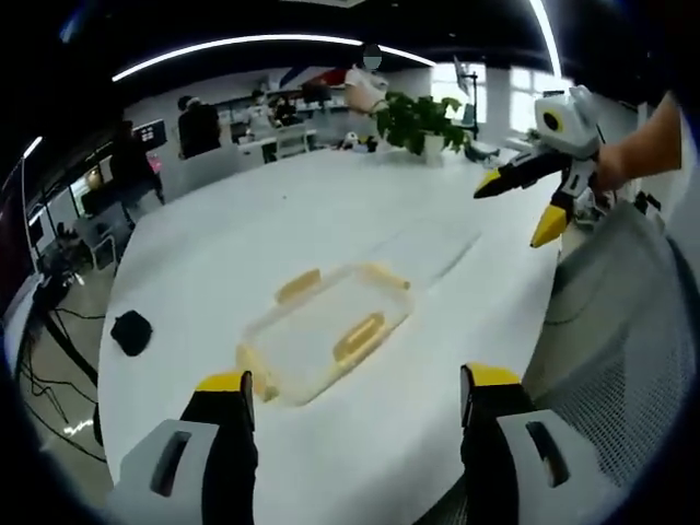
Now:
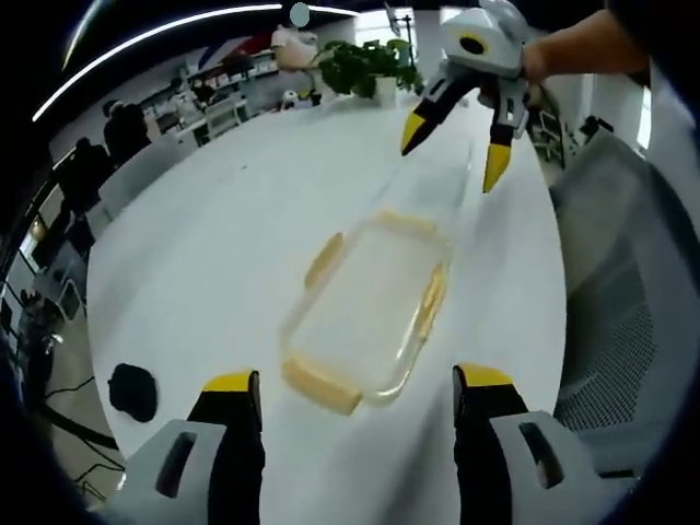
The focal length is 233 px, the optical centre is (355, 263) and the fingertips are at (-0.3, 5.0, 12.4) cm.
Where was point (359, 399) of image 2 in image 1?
[275, 394]
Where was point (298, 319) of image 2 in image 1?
[264, 323]
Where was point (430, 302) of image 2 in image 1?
[357, 341]
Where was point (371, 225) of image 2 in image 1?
[356, 272]
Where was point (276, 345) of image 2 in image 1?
[241, 334]
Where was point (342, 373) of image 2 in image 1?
[273, 371]
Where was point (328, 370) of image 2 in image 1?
[266, 366]
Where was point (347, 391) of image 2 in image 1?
[268, 383]
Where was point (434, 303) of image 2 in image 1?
[364, 344]
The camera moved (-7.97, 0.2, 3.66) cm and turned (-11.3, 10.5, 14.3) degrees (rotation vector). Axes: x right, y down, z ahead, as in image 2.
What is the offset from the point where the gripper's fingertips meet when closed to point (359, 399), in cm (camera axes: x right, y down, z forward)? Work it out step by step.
Same point in image 1: (275, 394)
Lens distortion: too large to triangulate
Depth by eye ≈ 14.4 cm
Right of the camera ≈ 0.2 cm
Down from the camera ≈ 9.6 cm
Offset = (right, down, depth) - fingertips = (0.2, 9.6, 14.4) - (-0.3, 5.0, 12.4) = (0.5, 4.6, 2.0) cm
If I closed now, would that point be between the fingertips? no
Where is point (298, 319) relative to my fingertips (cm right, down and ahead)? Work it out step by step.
Same point in image 1: (264, 323)
Lens distortion: small
Corrected for the turn = (264, 323) rotated by (11.3, -10.5, -14.3) degrees = (229, 306)
Disparity in x = 229 - 298 = -69 px
Pixels from centre = 229 - 355 = -126 px
Depth = (focal length * move right - pixels from centre * move ahead) / disparity = (233 * (-7.97) - (-126) * 3.66) / (-69) = (-1857.01 - (-461.16)) / (-69) = -1395.85 / (-69) = 20.2 cm
Right of the camera ≈ -5.3 cm
Down from the camera ≈ 5.1 cm
Offset = (right, down, depth) - fingertips = (-5.3, 5.1, 20.2) - (-0.3, 5.0, 12.4) = (-5.0, 0.1, 7.8) cm
If I closed now, would that point be between the fingertips? no
